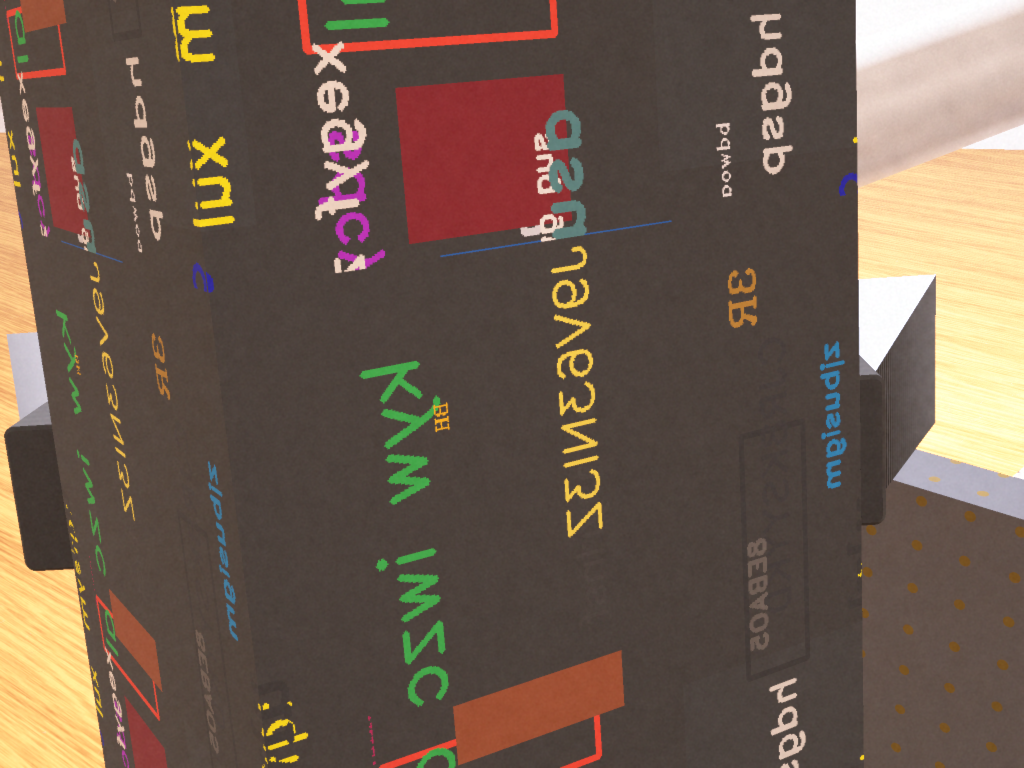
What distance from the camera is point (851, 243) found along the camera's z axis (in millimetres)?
137

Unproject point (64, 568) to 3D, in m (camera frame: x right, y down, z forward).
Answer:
(-0.059, 0.024, 0.180)

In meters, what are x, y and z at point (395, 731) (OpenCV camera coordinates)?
(-0.010, 0.030, 0.119)

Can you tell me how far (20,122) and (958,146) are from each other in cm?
33.7

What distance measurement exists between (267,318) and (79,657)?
173.8 centimetres

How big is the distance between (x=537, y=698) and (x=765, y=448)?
0.111 ft

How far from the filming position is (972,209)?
3438 millimetres

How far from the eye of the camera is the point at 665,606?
133 mm

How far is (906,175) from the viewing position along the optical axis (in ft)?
12.326

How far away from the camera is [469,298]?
0.115m

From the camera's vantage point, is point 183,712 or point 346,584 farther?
point 183,712

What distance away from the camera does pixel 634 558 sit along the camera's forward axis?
13.0cm

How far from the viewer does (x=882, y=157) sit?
15.97 inches

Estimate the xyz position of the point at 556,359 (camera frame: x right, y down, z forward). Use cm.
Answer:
(0.4, -0.2, 12.1)

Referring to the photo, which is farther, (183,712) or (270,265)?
(183,712)

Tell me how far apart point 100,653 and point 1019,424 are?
229.2 centimetres

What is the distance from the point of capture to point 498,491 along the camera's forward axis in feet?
0.395

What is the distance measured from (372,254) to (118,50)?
0.090 feet

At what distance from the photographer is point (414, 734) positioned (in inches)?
4.73

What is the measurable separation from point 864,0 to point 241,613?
13.425ft
